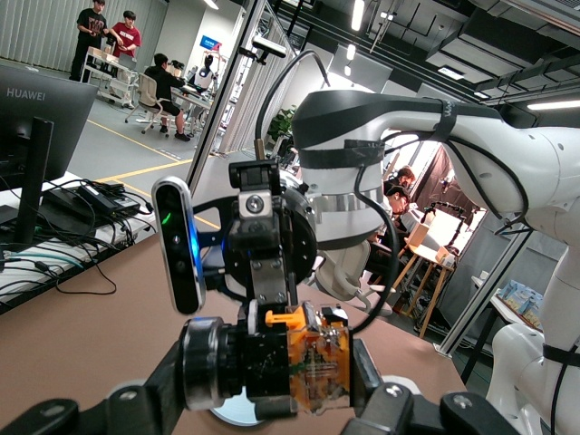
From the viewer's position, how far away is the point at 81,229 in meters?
1.065

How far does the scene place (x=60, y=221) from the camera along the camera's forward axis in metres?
1.045

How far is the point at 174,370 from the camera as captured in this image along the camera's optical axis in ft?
0.427

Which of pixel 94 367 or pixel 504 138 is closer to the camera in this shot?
pixel 504 138

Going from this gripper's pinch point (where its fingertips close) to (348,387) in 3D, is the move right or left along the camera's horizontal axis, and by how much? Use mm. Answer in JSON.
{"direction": "right", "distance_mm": 32}

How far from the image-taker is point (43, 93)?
2.865 ft

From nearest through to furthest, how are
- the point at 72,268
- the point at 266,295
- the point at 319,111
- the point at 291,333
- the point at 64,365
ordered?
the point at 291,333, the point at 266,295, the point at 319,111, the point at 64,365, the point at 72,268

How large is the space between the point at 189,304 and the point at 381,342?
122.8 cm

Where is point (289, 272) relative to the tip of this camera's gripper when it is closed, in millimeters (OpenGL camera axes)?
(8, 33, -35)

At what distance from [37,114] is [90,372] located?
0.651 meters

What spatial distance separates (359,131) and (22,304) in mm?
800

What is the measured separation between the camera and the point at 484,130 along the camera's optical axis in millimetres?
416

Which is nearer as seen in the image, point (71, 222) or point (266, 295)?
point (266, 295)

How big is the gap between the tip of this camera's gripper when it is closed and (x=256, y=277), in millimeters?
37

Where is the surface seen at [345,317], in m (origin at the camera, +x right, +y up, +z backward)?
(0.022, -0.039, -0.143)

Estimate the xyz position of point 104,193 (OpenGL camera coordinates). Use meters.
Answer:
(-0.671, 0.100, -1.246)

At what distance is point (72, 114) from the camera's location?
101.1 cm

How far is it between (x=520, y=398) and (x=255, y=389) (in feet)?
2.465

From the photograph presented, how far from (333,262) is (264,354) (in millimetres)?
2068

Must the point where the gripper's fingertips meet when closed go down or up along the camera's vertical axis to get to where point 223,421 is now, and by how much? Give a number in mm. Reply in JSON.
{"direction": "down", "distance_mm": 341}

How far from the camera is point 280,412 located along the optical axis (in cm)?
14.9

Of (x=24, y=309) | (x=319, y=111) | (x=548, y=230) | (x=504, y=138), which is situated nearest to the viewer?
(x=319, y=111)

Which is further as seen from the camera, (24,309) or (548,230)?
(24,309)

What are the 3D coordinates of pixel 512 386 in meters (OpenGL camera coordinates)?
(0.423, -0.318, -0.669)

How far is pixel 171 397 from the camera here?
0.420ft

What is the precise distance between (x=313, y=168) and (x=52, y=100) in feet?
2.838

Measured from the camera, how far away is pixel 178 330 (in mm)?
889
